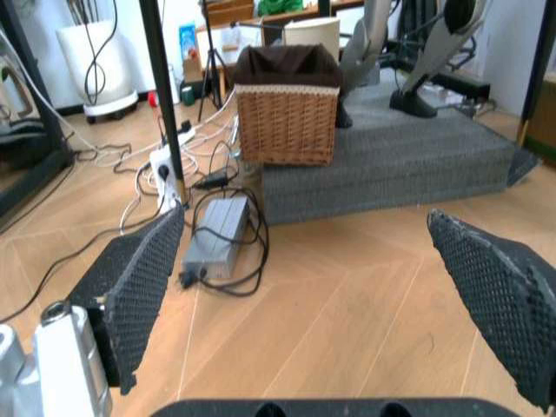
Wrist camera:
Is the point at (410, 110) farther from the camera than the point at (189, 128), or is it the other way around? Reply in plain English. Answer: The more distant is the point at (189, 128).
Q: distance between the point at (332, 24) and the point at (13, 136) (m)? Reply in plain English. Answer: Close to 1.66 m.
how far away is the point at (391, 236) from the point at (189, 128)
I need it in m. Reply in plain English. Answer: Close to 1.21 m.
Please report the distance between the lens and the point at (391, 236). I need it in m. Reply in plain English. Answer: The camera is 0.81 m from the point at (391, 236).
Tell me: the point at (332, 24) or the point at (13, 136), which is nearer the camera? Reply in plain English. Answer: The point at (332, 24) is closer to the camera.
